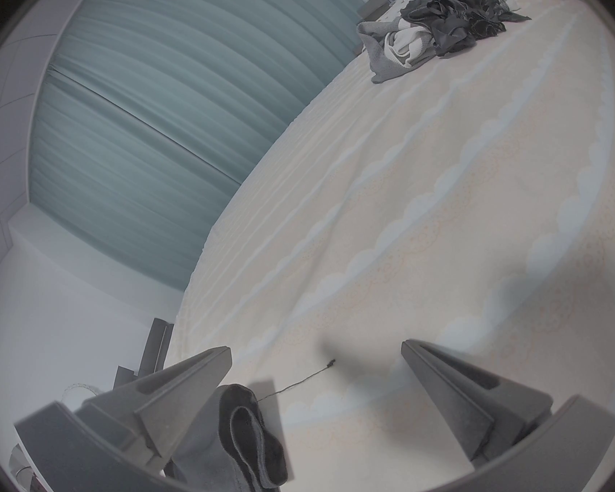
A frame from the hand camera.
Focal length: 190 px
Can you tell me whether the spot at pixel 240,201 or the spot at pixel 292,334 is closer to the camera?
spot at pixel 292,334
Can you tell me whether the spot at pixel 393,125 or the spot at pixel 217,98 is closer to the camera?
spot at pixel 393,125
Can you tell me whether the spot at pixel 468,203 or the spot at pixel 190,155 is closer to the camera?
spot at pixel 468,203
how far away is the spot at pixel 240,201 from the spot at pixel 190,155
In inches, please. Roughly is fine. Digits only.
37
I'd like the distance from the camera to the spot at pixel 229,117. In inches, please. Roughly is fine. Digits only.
45
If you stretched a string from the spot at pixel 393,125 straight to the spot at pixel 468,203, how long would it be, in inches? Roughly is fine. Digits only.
6
